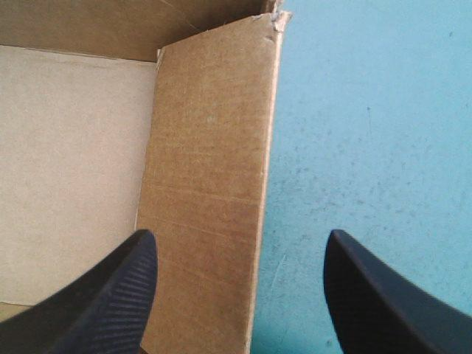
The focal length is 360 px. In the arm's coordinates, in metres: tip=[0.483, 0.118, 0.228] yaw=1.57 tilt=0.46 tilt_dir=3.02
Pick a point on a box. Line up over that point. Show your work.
Box: at (125, 136)
Where the gripper would land: (224, 223)
Offset right in the image ≈ -0.072 m
Offset up in the image ≈ 0.060 m
Image right, in the arm's axes = (cos(yaw), sin(yaw)) = (cos(1.57), sin(1.57)) = (0.001, 1.000)
Image up, in the arm's axes = (-sin(yaw), cos(yaw)) = (-1.000, 0.001)
Move = offset right * image right + offset up * image up = -0.072 * (0.001, 1.000) + 0.060 * (-1.000, 0.001) = (-0.060, -0.072) m
Target = tip + move = (0.483, 0.118) + (-0.060, -0.072) = (0.423, 0.046) m
Distance to move = sqrt((-0.060)^2 + (-0.072)^2) = 0.094 m
Lined up before the move (within 0.02 m)? 0.094 >= 0.02, so no
